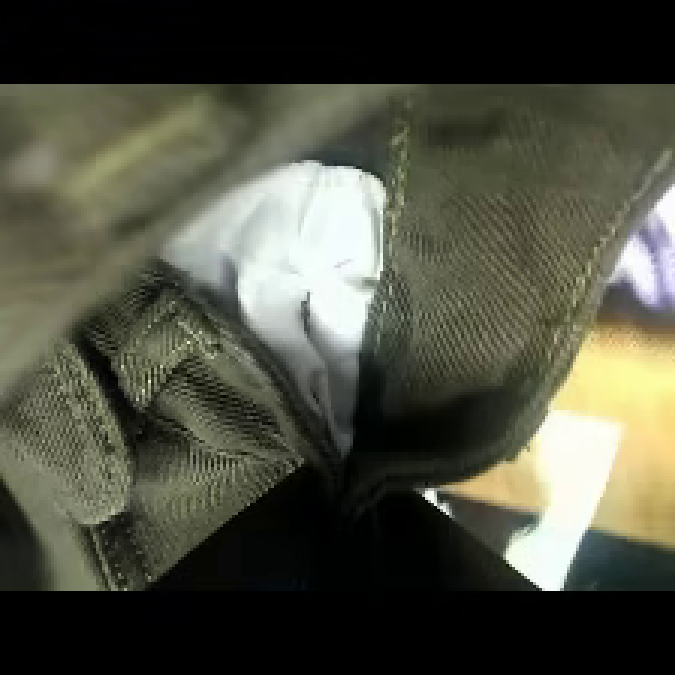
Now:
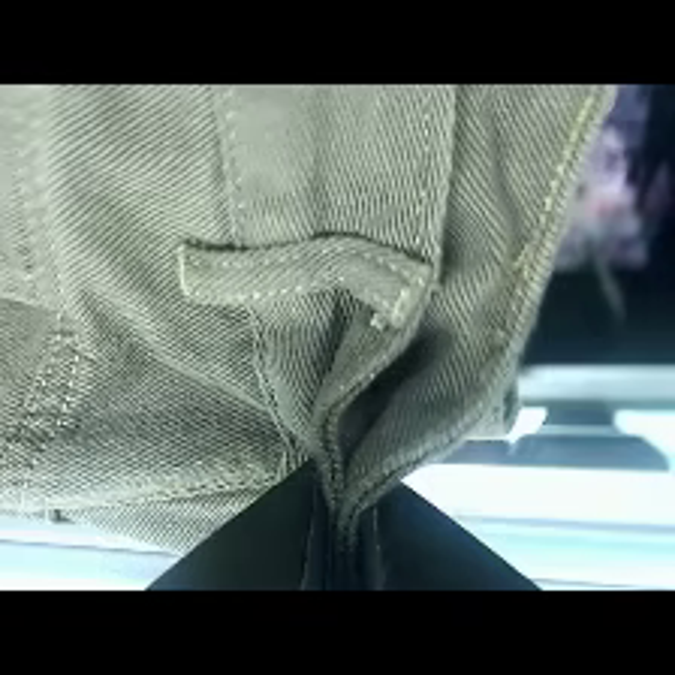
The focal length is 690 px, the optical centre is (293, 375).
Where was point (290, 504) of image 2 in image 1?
on the gripper
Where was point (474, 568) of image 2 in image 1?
on the gripper
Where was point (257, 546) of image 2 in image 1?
on the gripper
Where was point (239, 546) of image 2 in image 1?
on the gripper
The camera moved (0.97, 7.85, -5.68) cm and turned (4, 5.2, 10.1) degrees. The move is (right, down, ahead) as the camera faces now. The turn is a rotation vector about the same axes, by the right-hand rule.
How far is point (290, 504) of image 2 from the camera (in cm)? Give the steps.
In image 1: it moves with the camera, so can't triangulate
Depth by eye ≈ 13.3 cm
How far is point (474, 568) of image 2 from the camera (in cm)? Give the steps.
In image 1: it moves with the camera, so can't triangulate
Depth by eye ≈ 10.6 cm
